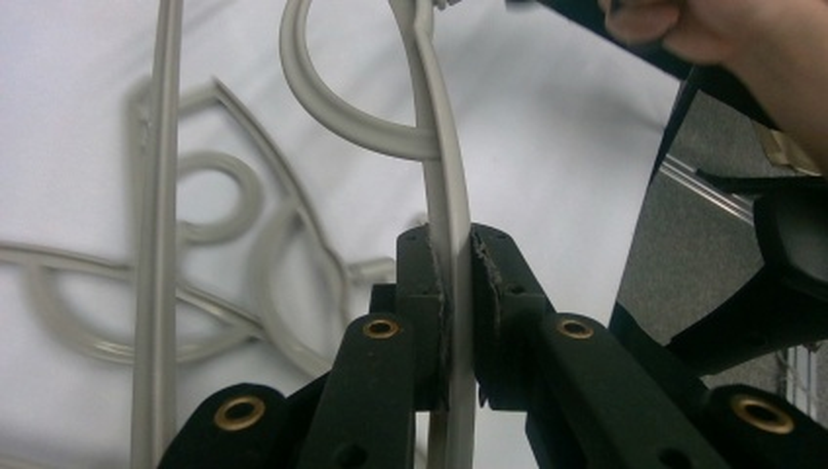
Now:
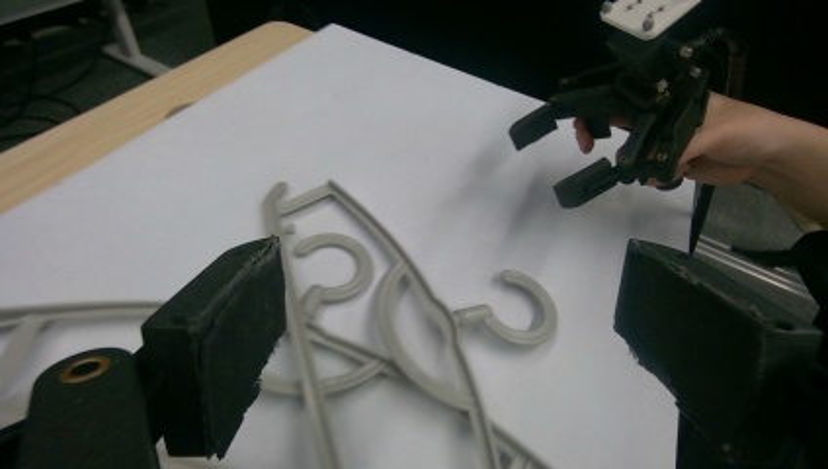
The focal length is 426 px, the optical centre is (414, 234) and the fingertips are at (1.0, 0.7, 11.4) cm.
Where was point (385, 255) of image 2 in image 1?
[278, 185]
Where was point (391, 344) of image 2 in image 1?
[264, 306]
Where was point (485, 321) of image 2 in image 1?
[386, 279]
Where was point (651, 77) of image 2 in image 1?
out of view
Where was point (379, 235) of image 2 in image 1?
[273, 159]
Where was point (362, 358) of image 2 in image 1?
[230, 319]
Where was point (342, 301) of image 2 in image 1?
[217, 243]
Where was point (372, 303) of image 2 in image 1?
[253, 248]
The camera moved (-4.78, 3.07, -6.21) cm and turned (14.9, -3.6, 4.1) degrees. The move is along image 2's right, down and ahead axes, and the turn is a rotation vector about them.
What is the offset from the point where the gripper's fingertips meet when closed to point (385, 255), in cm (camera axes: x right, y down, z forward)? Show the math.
In image 1: (278, 185)
Lens distortion: small
Corrected for the turn = (278, 185) rotated by (-14.9, 3.6, -4.1) degrees = (307, 305)
Disparity in x = 307 - 385 = -78 px
Pixels from centre = 307 - 414 = -107 px
Depth = (focal length × move right - pixels from centre × move ahead) / disparity = (426 × (-4.78) - (-107) × (-6.21)) / (-78) = (-2036.28 - 664.47) / (-78) = -2700.75 / (-78) = 34.6 cm
Right of the camera = (x - centre x) × depth / focal length = (385 - 414) × 34.6 / 426 = -2.4 cm
Down from the camera = (y - centre y) × depth / focal length = (255 - 234) × 34.6 / 426 = 1.7 cm
From the fingertips = (right, down, depth) - fingertips = (-2.4, 1.7, 34.6) - (1.0, 0.7, 11.4) = (-3.4, 1.0, 23.2) cm
Would the fingertips close on that exact spot? no
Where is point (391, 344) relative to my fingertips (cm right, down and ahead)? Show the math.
In image 1: (264, 306)
Lens distortion: small
Corrected for the turn = (264, 306) rotated by (-14.9, 3.6, -4.1) degrees = (292, 436)
Disparity in x = 292 - 391 = -99 px
Pixels from centre = 292 - 414 = -122 px
Depth = (focal length × move right - pixels from centre × move ahead) / disparity = (426 × (-4.78) - (-122) × (-6.21)) / (-99) = (-2036.28 - 757.62) / (-99) = -2793.9 / (-99) = 28.2 cm
Right of the camera = (x - centre x) × depth / focal length = (391 - 414) × 28.2 / 426 = -1.5 cm
Down from the camera = (y - centre y) × depth / focal length = (344 - 234) × 28.2 / 426 = 7.3 cm
From the fingertips = (right, down, depth) - fingertips = (-1.5, 7.3, 28.2) - (1.0, 0.7, 11.4) = (-2.5, 6.6, 16.8) cm
Would the fingertips close on that exact spot? no
